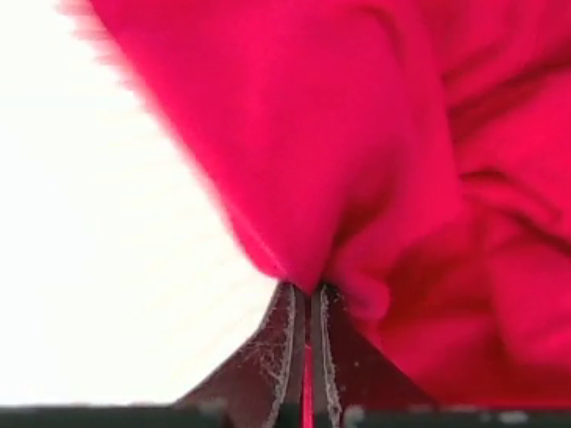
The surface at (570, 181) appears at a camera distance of 16.9 cm.
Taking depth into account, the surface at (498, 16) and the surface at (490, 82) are 1.8 cm apart.
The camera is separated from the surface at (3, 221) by 27.0 cm.
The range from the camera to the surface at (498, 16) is 16.8 cm.
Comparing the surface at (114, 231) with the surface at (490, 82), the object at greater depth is the surface at (114, 231).
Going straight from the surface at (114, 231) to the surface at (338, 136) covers 13.1 cm.
